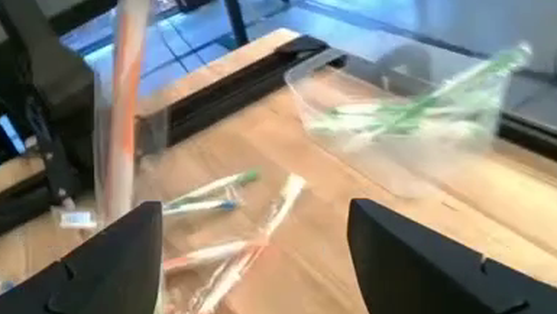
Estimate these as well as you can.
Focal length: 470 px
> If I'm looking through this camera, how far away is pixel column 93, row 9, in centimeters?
Close to 88.1 centimeters.
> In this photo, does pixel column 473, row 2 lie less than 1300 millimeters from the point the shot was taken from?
No
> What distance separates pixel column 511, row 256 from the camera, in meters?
About 0.396 meters.
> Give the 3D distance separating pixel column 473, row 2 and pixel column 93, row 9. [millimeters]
Just about 2456 millimeters.
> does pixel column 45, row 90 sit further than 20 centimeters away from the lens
Yes
